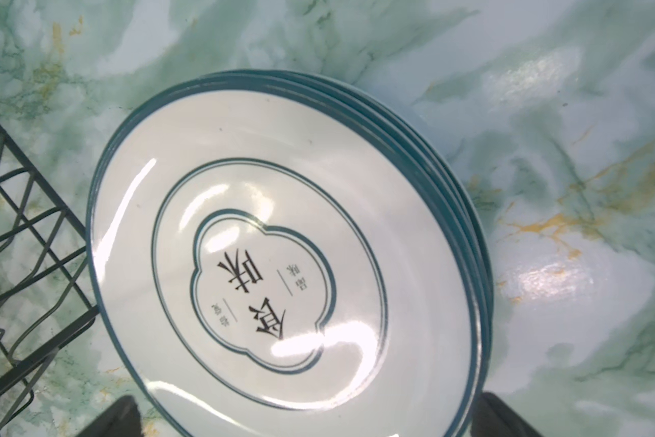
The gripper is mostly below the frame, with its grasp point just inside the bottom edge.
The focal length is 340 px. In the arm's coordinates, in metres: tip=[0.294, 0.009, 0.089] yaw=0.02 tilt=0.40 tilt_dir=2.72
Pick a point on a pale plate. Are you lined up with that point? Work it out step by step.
Pale plate: pixel (292, 293)
Where the gripper would land: (345, 313)
Error right in the picture ≈ -0.023 m
Error up in the picture ≈ 0.004 m
Picture right, in the arm's axes = (cos(yaw), sin(yaw)) = (cos(0.02), sin(0.02)) = (1.000, 0.020)
Picture up, in the arm's axes = (-sin(yaw), cos(yaw)) = (-0.020, 1.000)
Move = error right × picture right + error up × picture up = -0.023 × (1.000, 0.020) + 0.004 × (-0.020, 1.000) = (-0.023, 0.004) m
Target = tip + move = (0.294, 0.009) + (-0.023, 0.004) = (0.271, 0.013) m
Length of the move = √((-0.023)² + 0.004²) = 0.023 m
Lined up (within 0.02 m)? 0.023 ≥ 0.02, so no
